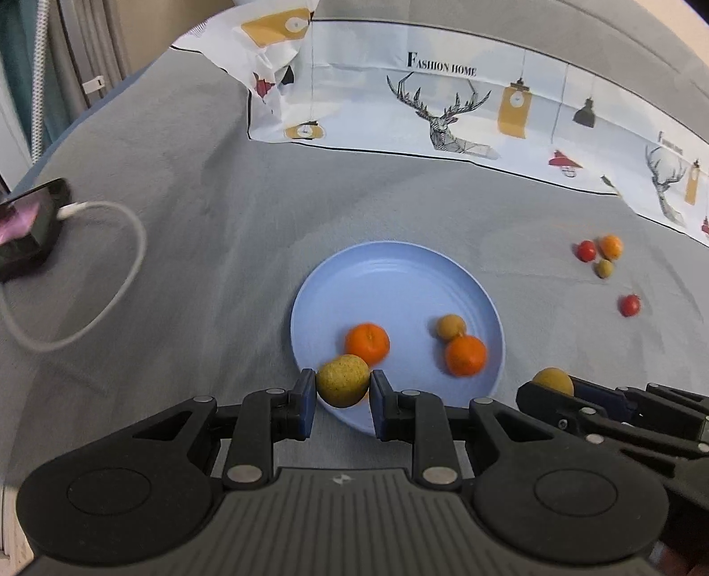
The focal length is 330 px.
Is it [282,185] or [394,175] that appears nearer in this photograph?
[282,185]

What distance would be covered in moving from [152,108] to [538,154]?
617mm

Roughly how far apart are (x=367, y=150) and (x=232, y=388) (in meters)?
0.380

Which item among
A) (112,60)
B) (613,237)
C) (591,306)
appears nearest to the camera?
(591,306)

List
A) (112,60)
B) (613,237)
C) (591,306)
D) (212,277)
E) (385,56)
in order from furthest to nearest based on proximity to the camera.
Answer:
(112,60) → (385,56) → (613,237) → (591,306) → (212,277)

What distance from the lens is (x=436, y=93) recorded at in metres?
0.517

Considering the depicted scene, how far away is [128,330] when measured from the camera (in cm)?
19.5

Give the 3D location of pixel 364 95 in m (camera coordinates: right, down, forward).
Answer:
(0.019, -0.346, 0.527)

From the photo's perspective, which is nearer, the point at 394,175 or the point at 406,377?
the point at 406,377

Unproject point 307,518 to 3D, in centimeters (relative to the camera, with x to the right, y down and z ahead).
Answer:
(-0.8, 4.0, 4.7)

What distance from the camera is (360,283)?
328mm

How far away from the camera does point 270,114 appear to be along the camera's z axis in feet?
1.523

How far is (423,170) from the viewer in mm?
454

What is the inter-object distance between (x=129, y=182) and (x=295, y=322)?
0.182 m

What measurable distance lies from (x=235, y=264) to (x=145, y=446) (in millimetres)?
292

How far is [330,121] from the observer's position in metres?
0.506

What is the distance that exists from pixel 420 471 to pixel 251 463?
0.119 feet

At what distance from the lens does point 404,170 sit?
1.471ft

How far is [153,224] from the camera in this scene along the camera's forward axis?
22.1 cm

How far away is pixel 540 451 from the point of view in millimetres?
61

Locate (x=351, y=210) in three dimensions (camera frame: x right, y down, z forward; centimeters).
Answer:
(-0.4, -9.3, 38.9)

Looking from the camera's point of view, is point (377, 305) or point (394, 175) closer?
point (377, 305)

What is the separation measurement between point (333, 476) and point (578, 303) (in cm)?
41.2
